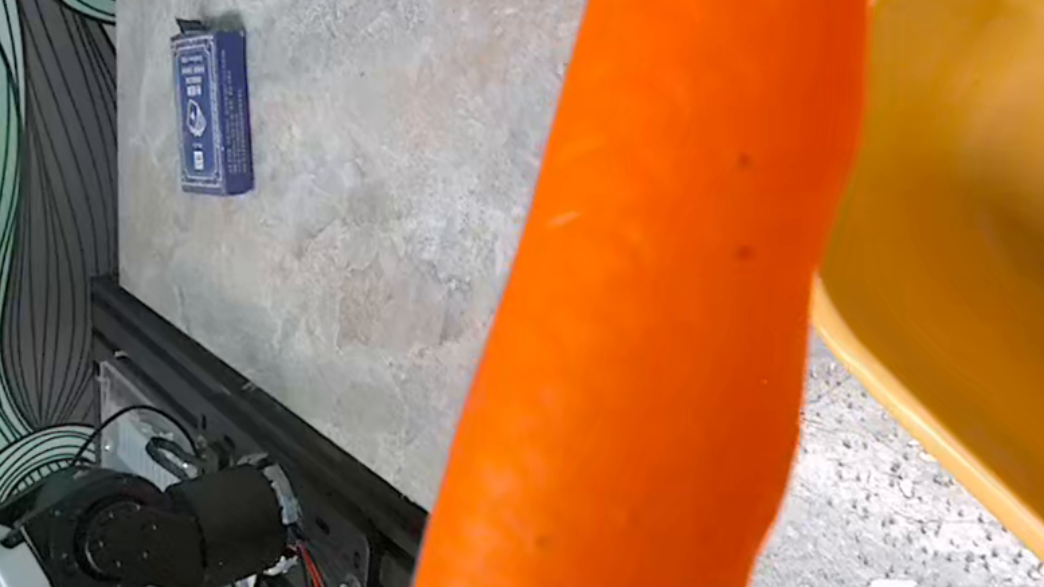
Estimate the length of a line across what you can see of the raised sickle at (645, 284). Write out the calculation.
True size ≈ 2.4 cm
Opposite edges: (516, 257), (809, 320)
Apparent size = √((809 − 516)² + (320 − 257)²) = 300 px
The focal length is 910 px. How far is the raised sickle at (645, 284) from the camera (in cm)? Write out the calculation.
Distance = focal length × true size / apparent size = 910 × 2.4 / 300 = 7.3 cm
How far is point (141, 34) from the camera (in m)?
0.643
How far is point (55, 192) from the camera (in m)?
0.729
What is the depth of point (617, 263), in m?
0.071
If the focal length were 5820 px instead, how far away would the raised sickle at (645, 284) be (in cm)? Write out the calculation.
Distance = focal length × true size / apparent size = 5820 × 2.4 / 300 = 46.6 cm
